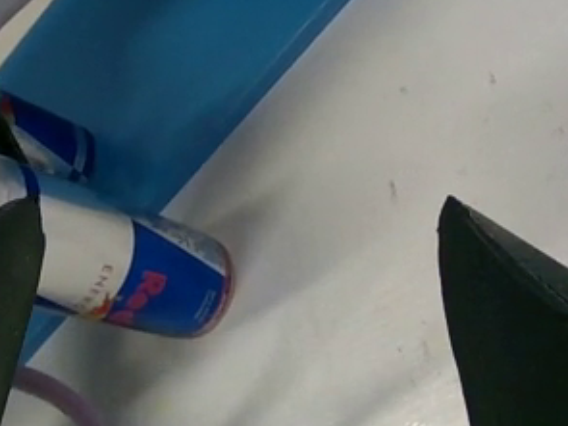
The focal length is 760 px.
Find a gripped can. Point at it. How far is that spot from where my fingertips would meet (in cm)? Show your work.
Where the fingertips would meet: pixel (237, 223), depth ≈ 14.9 cm
Gripped can: pixel (139, 272), depth ≈ 31.0 cm
Forward = object depth - fingertip depth = 31.0 - 14.9 = 16.1 cm
Right of the fingertips ≈ -4.6 cm
Down from the fingertips ≈ 4.0 cm
Total distance = sqrt(forward^2 + right^2 + down^2) = sqrt(16.1^2 + (-4.6)^2 + 4.0^2) = 17.2 cm
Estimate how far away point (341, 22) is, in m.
0.375
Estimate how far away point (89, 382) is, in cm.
38.9
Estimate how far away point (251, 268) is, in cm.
35.5
